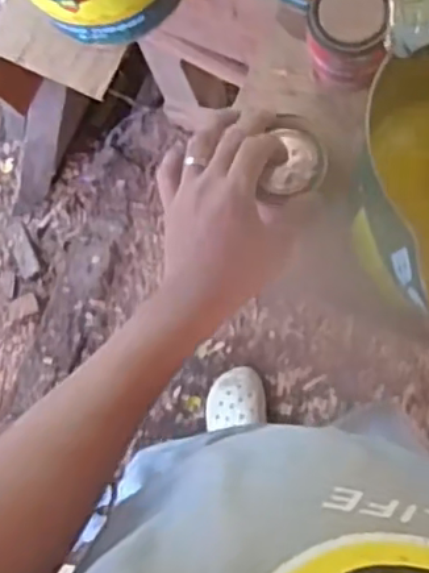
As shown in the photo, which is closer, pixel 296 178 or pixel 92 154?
pixel 296 178

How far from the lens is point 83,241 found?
142.3cm

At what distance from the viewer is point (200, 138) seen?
1.799 ft

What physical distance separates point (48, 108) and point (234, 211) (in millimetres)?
840

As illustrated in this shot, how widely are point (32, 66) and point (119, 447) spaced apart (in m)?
0.43

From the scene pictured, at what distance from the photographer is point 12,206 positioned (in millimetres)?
1573

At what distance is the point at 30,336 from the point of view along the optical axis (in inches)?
60.81

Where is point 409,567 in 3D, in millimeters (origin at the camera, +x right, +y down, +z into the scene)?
(79, 112, 314)

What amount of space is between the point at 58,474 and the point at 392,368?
937mm

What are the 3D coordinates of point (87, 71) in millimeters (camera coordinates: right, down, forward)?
(-125, -213, 742)

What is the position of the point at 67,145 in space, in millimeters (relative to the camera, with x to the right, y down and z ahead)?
(-289, -282, 1507)

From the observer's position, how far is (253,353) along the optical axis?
1.37 metres

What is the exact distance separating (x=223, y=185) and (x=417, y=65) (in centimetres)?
18.3

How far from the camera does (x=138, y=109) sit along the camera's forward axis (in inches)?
55.00

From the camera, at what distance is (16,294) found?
1.55m

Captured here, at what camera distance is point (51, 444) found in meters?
0.45

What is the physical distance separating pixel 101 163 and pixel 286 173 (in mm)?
938

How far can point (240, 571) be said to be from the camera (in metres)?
0.32

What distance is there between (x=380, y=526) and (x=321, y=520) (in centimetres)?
2.6
